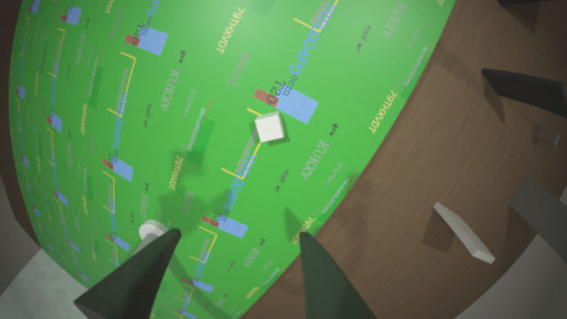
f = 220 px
The estimated depth of the cube at <269, 127> from the camera is 29.9 cm.
The cube at <269, 127> and point <79, 285> sit about 133.4 cm from each other.
The actual distance between point <267, 172> and point <198, 33> is close to 25.2 cm.
The estimated depth of point <117, 214> from the camera is 42.5 cm.
Looking at point <79, 285> and point <230, 86>, what sits nearer the lens is point <230, 86>.
Point <267, 172> appears at a camera distance of 36.3 cm.
Between point <198, 33> and point <275, 254>, the one lying at greater depth is point <275, 254>.
